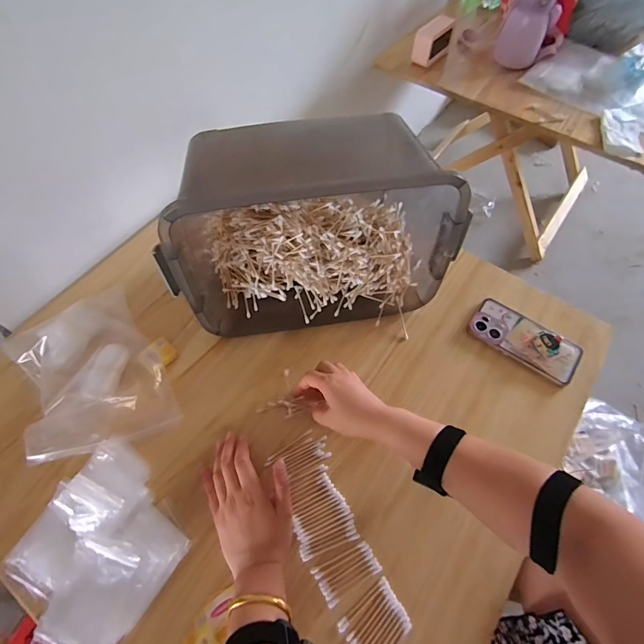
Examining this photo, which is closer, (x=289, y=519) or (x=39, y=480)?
(x=289, y=519)

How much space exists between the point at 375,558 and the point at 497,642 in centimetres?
24.7

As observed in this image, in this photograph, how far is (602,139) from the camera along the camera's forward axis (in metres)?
0.877

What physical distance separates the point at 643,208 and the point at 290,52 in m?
1.625

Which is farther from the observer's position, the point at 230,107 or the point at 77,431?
the point at 230,107

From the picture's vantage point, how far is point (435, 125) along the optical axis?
6.025ft

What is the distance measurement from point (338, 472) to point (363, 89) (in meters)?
1.008

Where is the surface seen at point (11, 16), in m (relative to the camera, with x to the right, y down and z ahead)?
(-0.477, -0.469, 0.582)

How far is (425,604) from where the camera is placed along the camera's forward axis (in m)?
0.431

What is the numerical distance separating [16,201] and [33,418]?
34.9 centimetres

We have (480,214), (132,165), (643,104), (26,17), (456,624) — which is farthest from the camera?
(480,214)

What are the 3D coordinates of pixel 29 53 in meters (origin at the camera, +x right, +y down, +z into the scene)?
(-0.471, -0.433, 0.610)

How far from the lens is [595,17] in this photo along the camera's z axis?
1111 mm

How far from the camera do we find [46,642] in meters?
0.404

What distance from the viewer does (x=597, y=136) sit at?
877 mm

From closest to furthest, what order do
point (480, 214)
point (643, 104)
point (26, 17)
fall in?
point (26, 17) → point (643, 104) → point (480, 214)

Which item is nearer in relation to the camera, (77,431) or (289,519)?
(289,519)

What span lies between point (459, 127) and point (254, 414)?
1.686 meters

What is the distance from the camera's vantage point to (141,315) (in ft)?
2.006

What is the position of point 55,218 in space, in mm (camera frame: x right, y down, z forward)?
(-474, -184, 673)

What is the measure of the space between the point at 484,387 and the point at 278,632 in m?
0.395

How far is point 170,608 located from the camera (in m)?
0.440

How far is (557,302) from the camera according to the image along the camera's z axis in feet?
2.039
